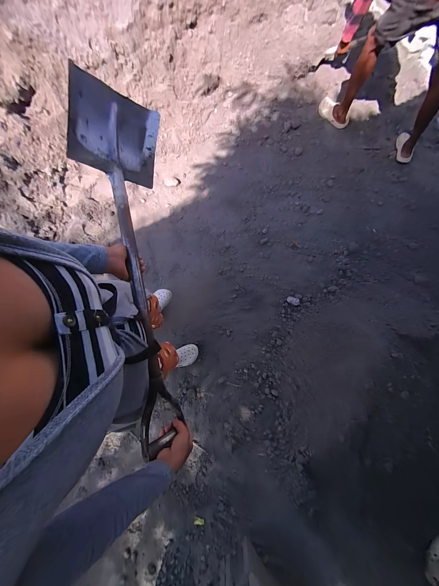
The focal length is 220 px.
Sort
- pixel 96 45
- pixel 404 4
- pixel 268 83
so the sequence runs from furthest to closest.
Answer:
pixel 268 83 → pixel 96 45 → pixel 404 4

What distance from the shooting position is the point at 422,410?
3.377ft

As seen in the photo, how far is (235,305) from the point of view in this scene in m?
1.407

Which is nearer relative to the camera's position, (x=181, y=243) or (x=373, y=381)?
(x=373, y=381)

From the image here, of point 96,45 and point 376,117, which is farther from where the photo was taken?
point 376,117

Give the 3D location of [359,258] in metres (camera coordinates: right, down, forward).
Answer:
(1.002, -0.244, 1.536)

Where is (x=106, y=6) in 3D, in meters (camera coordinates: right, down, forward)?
(-0.752, -1.908, 1.435)

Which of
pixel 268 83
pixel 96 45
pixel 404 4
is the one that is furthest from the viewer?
pixel 268 83

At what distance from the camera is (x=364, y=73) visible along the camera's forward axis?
1.371 metres

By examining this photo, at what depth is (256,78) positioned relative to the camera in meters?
1.765

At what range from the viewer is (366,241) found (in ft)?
5.209

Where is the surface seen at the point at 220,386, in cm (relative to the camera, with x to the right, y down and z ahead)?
(0.7, 55.1, 127.2)

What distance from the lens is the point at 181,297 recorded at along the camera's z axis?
1.418m

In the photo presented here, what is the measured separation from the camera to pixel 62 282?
0.232m

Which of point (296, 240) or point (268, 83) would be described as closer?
point (296, 240)

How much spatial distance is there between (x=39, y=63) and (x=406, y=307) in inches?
112.77

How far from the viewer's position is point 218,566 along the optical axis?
3.293 ft

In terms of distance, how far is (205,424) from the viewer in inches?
48.12

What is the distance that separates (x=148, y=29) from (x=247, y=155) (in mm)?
1138

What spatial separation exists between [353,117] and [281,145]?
0.667 m

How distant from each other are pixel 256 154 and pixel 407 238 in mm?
1299

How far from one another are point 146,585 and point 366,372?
4.812ft

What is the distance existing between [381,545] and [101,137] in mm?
2025
